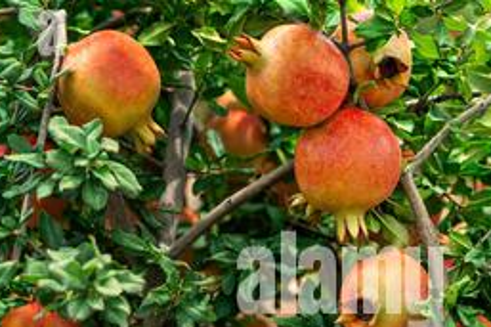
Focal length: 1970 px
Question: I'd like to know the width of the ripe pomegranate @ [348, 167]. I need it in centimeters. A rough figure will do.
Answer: approximately 8 cm

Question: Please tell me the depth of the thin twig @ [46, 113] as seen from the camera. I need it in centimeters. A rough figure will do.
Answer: approximately 152 cm

